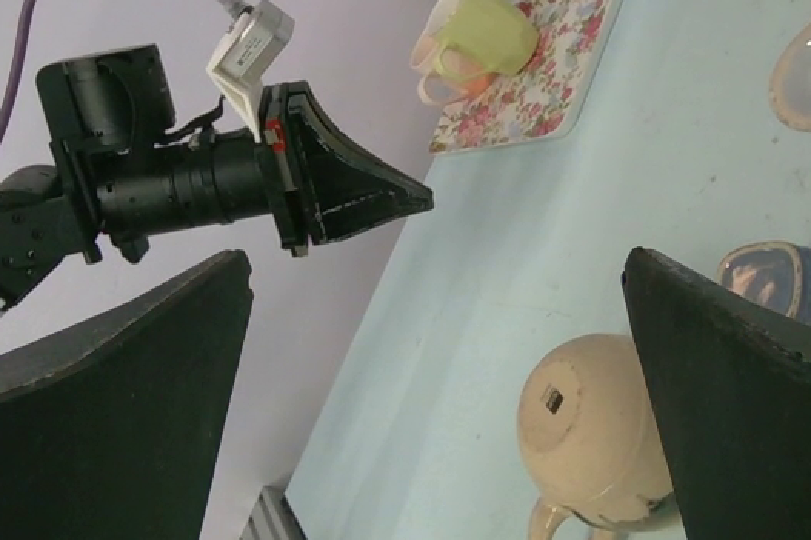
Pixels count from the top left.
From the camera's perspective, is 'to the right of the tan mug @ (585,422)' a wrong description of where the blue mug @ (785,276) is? no
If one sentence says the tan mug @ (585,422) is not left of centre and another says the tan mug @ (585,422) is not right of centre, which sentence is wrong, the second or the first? the second
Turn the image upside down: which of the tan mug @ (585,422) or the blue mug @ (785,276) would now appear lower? the blue mug
